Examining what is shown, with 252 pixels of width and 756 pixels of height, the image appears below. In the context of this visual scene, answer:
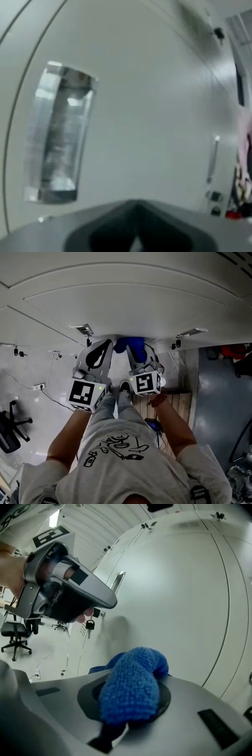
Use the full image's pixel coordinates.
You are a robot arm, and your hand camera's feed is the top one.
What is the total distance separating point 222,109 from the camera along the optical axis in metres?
0.28

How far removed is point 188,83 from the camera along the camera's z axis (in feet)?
0.62

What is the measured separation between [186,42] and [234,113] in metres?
0.33

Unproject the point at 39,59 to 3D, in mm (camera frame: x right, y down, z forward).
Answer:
(-68, -53, 84)

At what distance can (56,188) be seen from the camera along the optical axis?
86mm

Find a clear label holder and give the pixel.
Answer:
(59,133)

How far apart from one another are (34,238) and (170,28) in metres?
0.27

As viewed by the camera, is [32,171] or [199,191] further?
[199,191]

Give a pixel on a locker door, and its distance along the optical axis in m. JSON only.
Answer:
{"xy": [141, 117], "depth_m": 0.134}

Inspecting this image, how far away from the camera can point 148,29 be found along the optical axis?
147mm

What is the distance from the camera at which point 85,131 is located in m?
0.10

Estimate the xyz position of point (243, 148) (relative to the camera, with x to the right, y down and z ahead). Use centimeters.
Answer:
(97.6, 16.6, 79.4)

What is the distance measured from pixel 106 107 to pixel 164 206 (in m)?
0.10

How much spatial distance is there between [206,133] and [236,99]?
1.134 feet

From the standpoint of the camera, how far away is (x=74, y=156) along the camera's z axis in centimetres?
9.6

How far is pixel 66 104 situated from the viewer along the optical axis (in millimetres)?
95

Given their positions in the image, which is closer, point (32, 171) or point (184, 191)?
point (32, 171)

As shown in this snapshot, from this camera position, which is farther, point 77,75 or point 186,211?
point 77,75

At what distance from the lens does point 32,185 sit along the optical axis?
0.08m
